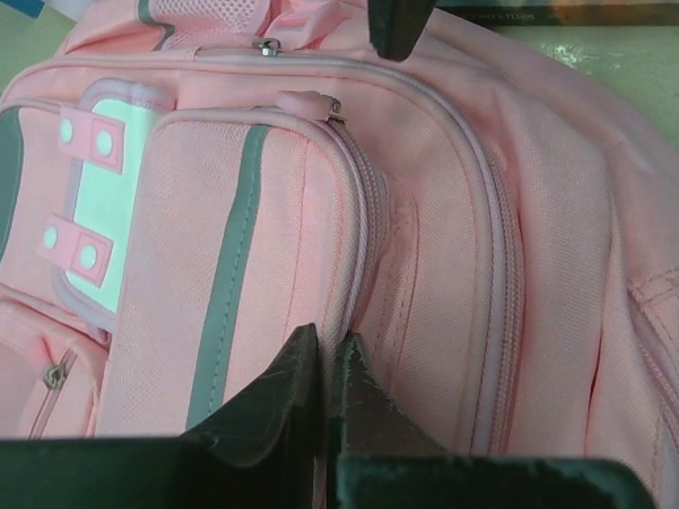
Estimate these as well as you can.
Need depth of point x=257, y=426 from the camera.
about 0.080 meters

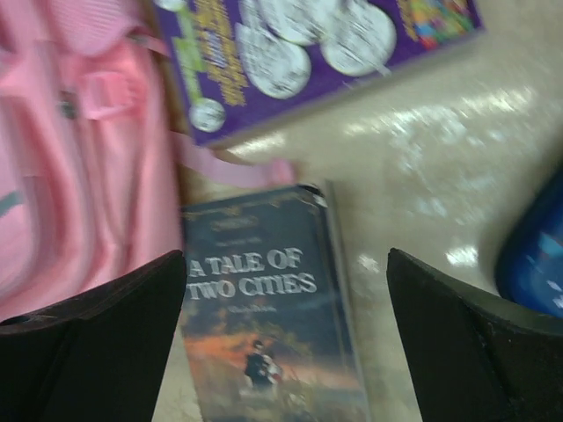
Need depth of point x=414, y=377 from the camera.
about 0.117 meters

